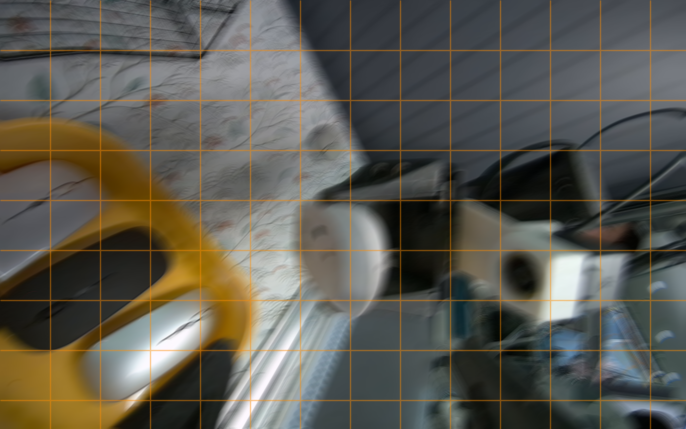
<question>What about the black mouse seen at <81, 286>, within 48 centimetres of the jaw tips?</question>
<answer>yes</answer>
